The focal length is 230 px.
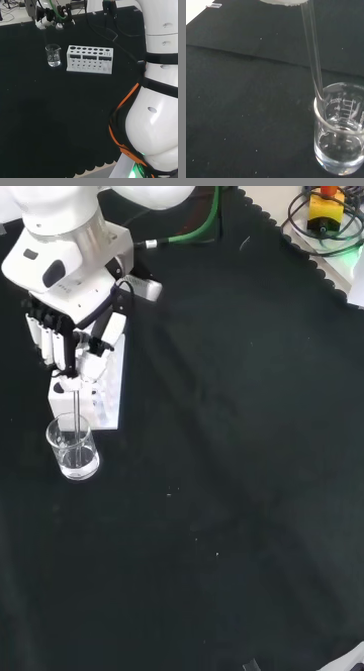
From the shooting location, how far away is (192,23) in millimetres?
593

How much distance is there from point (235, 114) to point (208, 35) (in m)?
0.264

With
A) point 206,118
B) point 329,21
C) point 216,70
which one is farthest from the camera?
point 329,21

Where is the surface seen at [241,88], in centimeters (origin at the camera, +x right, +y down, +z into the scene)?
(-6.0, 0.0, 40.8)

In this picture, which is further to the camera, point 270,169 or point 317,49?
point 317,49

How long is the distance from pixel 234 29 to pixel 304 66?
218 mm

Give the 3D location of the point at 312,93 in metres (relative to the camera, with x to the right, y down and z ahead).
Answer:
(0.063, 0.008, 0.384)

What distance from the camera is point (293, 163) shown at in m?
0.302

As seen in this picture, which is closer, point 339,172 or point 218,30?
point 339,172

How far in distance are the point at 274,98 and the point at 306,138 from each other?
0.304ft

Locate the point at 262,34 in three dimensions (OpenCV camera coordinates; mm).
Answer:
(-29, -126, 523)

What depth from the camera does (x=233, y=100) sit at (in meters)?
0.391

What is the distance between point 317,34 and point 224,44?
0.209 meters

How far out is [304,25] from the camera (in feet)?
1.720

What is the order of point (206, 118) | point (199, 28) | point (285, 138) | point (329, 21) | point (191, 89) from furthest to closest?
point (199, 28) → point (329, 21) → point (191, 89) → point (206, 118) → point (285, 138)

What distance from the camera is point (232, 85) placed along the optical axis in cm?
41.7

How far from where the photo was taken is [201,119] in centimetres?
36.7

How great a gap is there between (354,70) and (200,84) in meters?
0.286

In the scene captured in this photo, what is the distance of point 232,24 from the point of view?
0.569m

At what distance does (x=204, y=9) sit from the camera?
2.102 ft

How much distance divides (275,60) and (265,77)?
50 mm

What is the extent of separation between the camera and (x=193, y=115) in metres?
0.376

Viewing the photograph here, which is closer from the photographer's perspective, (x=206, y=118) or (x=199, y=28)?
(x=206, y=118)
